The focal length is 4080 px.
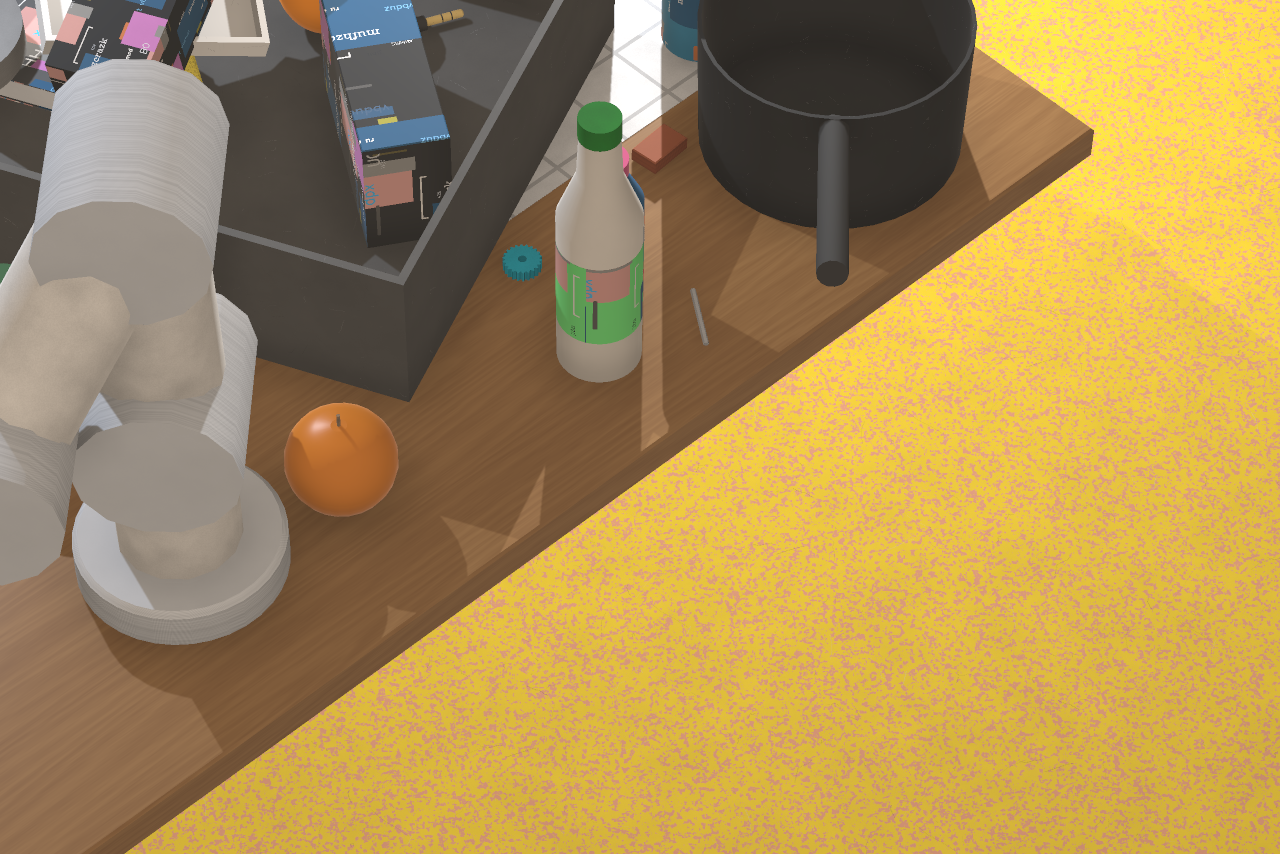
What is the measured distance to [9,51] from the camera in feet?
9.565

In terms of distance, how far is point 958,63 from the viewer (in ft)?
9.773

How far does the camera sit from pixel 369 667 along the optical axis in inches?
106.37

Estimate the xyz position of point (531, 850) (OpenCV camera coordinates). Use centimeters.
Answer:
(-9.2, 35.8, 345.4)

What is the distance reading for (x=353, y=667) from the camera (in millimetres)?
2687

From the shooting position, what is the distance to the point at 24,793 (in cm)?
261.1

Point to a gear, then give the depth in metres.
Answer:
(522, 262), 2.903 metres

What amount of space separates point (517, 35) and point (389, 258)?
245mm

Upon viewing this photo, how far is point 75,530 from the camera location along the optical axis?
2709mm

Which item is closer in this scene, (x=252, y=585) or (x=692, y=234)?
(x=252, y=585)

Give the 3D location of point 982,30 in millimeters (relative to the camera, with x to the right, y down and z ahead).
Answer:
(344, -399, 4105)

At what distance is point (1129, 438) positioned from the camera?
3757 millimetres

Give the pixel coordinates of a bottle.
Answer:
(599,255)

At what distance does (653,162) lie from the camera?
9.727ft

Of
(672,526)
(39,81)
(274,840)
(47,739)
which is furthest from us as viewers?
(672,526)

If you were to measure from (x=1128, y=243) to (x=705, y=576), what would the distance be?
0.580m

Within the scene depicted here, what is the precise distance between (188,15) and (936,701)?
1024 millimetres

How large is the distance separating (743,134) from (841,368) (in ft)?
3.051

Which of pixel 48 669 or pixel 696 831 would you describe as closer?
pixel 48 669
